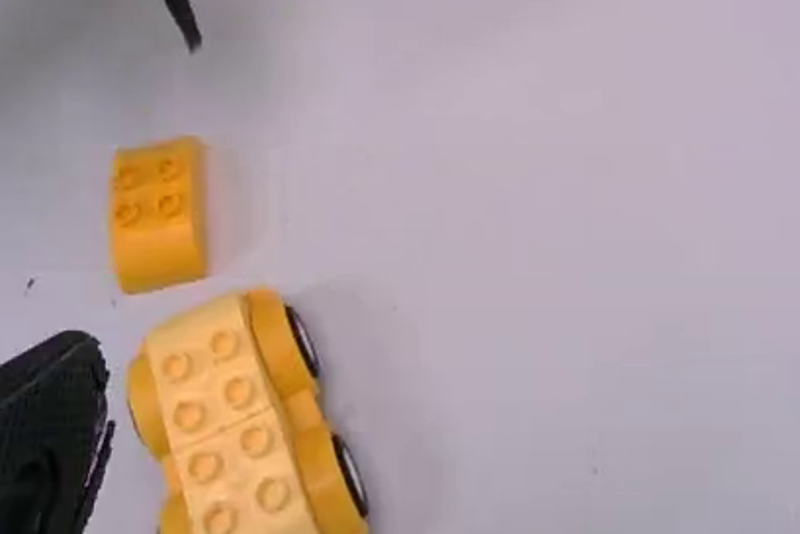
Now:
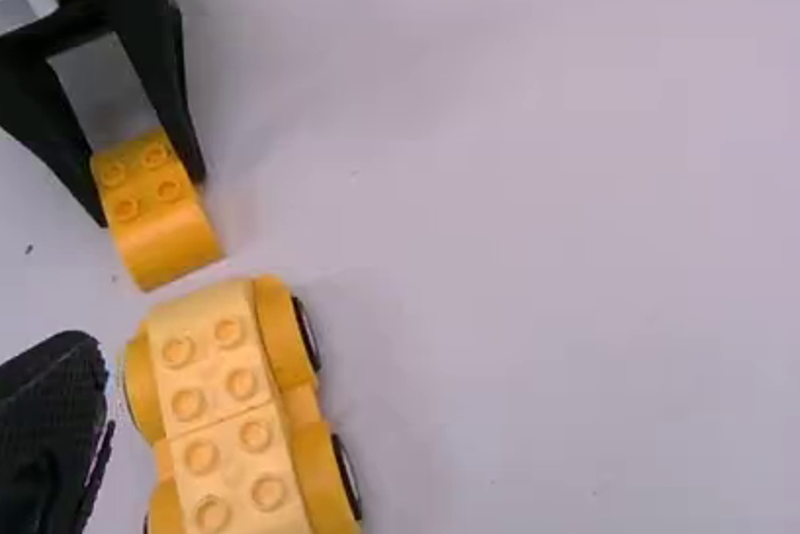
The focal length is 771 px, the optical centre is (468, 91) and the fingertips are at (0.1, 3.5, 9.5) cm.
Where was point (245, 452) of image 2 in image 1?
[247, 458]
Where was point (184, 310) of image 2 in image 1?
[181, 326]
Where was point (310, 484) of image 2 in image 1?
[313, 485]
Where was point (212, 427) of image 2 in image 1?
[214, 437]
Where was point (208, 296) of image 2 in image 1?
[203, 311]
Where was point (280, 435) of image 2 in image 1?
[281, 439]
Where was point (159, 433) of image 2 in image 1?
[164, 447]
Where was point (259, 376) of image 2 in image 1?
[256, 384]
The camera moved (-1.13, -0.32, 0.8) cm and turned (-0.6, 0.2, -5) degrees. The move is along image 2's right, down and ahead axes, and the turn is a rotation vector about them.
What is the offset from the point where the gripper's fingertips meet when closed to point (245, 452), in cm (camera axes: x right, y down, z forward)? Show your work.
In image 1: (247, 458)
Lens distortion: small
Corrected for the turn = (247, 458) rotated by (0.6, -0.2, 5) degrees = (214, 428)
Disparity in x = 214 - 245 = -31 px
Pixels from centre = 214 - 468 = -254 px
Depth = (focal length * move right - pixels from centre * move ahead) / disparity = (771 * (-1.13) - (-254) * 0.8) / (-31) = (-871.23 - (-203.2)) / (-31) = -668.03 / (-31) = 21.5 cm
Right of the camera ≈ -6.3 cm
Down from the camera ≈ 10.2 cm
Offset = (right, down, depth) - fingertips = (-6.3, 10.2, 21.5) - (0.1, 3.5, 9.5) = (-6.4, 6.7, 12.0) cm
Between the fingers? no
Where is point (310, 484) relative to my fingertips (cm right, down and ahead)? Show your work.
In image 1: (313, 485)
Lens distortion: small
Corrected for the turn = (313, 485) rotated by (0.6, -0.2, 5) degrees = (278, 460)
Disparity in x = 278 - 310 = -32 px
Pixels from centre = 278 - 468 = -190 px
Depth = (focal length * move right - pixels from centre * move ahead) / disparity = (771 * (-1.13) - (-190) * 0.8) / (-32) = (-871.23 - (-152)) / (-32) = -719.23 / (-32) = 22.5 cm
Right of the camera ≈ -4.7 cm
Down from the camera ≈ 11.6 cm
Offset = (right, down, depth) - fingertips = (-4.7, 11.6, 22.5) - (0.1, 3.5, 9.5) = (-4.8, 8.1, 13.0) cm
Between the fingers? no
